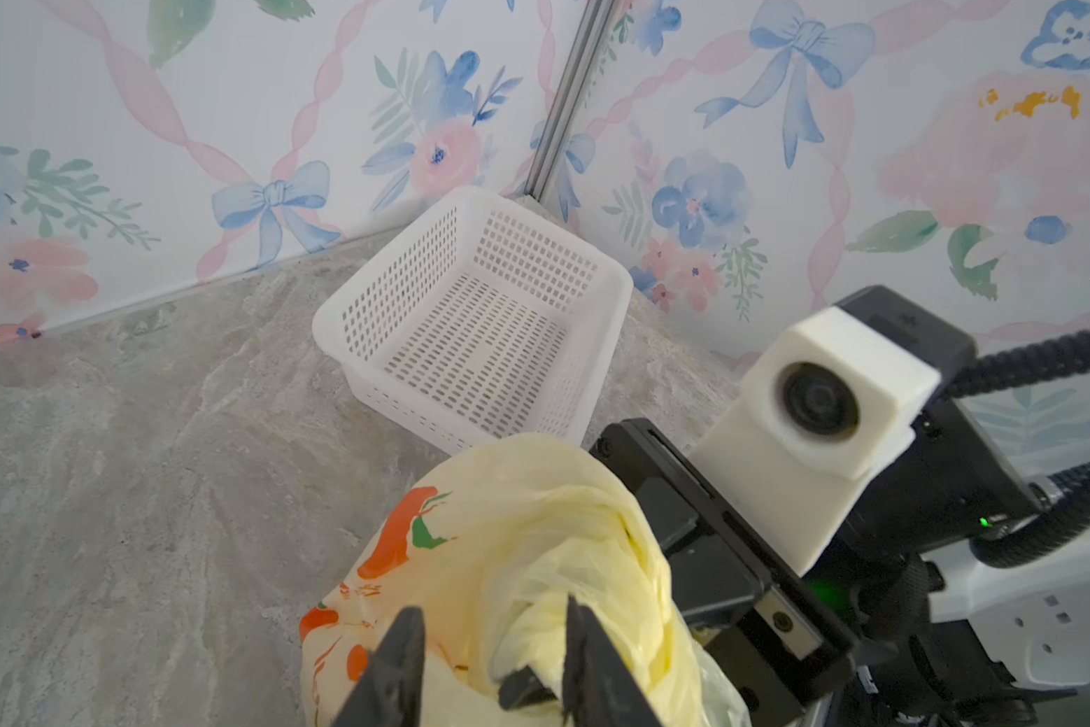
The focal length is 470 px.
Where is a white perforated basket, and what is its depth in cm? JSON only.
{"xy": [467, 329], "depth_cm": 60.7}
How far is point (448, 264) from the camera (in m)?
0.639
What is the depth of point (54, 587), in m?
0.337
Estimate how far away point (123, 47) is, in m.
0.385
